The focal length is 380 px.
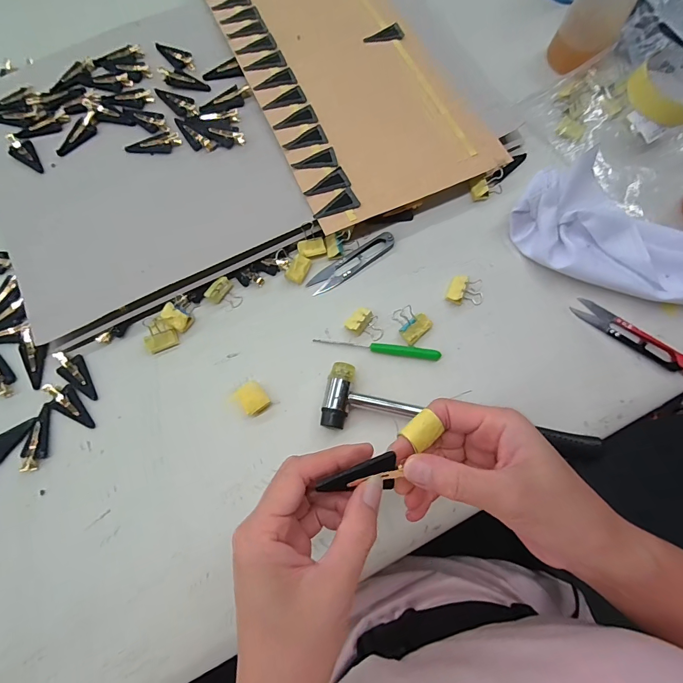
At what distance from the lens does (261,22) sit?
0.449 m

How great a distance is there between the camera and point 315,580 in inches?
7.39

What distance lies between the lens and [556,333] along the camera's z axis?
0.370 meters

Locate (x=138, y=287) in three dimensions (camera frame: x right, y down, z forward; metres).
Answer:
(-0.211, -0.056, 0.391)

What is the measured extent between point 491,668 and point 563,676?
3.8 cm

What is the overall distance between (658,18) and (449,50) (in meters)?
0.237

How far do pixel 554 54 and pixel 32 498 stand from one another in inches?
28.91

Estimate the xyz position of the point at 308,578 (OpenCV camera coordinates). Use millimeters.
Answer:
(-17, 119, 189)

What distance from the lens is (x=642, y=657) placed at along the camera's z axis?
0.193 meters

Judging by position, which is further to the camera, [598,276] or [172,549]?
[598,276]

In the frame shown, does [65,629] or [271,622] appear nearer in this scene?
[271,622]

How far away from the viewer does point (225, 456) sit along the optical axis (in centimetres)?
34.9

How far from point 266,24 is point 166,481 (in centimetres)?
52.1

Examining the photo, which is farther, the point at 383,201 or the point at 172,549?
the point at 383,201

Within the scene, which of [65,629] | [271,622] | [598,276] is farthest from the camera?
[598,276]

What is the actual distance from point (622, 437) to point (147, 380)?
167.7 centimetres

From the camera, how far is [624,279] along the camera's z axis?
0.370 meters

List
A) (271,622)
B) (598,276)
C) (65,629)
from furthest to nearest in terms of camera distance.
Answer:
(598,276) → (65,629) → (271,622)

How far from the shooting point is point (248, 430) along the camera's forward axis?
1.150ft

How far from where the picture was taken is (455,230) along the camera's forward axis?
407mm

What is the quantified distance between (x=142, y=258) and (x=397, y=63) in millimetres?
365

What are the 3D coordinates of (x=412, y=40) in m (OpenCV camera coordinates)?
(0.084, -0.359, 0.449)

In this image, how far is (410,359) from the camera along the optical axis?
14.39 inches
